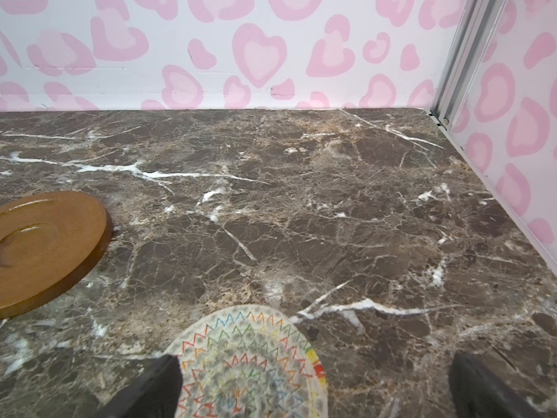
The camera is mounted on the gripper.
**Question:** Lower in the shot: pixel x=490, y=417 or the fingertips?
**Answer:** pixel x=490, y=417

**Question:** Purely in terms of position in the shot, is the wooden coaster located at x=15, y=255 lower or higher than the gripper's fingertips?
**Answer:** higher

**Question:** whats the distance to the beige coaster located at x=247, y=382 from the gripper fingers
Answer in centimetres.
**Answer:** about 8.8 cm

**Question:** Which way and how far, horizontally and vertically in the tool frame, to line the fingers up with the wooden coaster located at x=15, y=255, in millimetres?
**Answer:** 224 mm left, 35 mm down

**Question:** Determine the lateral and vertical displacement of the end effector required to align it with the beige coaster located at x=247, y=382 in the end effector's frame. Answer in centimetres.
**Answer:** 3.7 cm left, 6.8 cm down

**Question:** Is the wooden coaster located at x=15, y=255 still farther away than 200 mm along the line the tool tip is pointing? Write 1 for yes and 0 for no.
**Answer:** 0

